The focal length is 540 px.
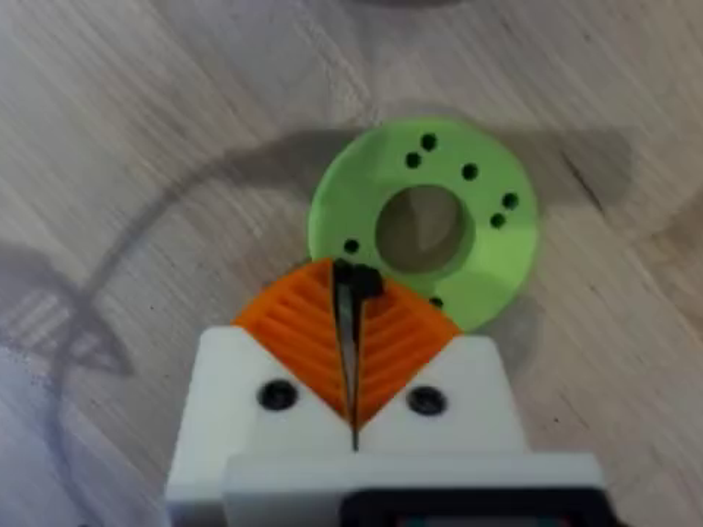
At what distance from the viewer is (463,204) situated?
207 mm

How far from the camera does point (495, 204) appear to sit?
210 mm

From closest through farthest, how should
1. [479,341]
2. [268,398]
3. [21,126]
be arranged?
[268,398]
[479,341]
[21,126]

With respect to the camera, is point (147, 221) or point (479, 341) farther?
point (147, 221)

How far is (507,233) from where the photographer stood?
21.3 centimetres

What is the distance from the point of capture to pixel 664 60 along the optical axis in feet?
0.701

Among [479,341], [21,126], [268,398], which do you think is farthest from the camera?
[21,126]

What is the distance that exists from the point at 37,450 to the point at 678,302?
28.6 centimetres

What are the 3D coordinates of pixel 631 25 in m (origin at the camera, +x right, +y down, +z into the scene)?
(0.110, -0.094, 0.211)

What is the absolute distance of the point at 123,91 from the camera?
209 millimetres

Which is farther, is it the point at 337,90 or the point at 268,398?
the point at 337,90

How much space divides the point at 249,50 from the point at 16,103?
0.310 feet

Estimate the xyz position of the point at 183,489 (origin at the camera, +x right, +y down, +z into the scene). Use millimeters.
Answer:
(-36, 49, 115)

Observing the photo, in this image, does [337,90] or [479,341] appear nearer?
[479,341]

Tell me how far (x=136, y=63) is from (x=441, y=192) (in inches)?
5.13

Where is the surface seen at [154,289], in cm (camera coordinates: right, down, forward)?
(-8.2, 1.1, 22.3)

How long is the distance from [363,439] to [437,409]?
0.87 inches

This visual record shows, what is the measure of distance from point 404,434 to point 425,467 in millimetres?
22

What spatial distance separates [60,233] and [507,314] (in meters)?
0.189

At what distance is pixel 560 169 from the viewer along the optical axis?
220 millimetres

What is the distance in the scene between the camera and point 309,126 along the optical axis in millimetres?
213

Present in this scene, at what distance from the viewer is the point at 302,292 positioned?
0.573 ft

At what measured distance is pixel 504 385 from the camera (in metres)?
0.148
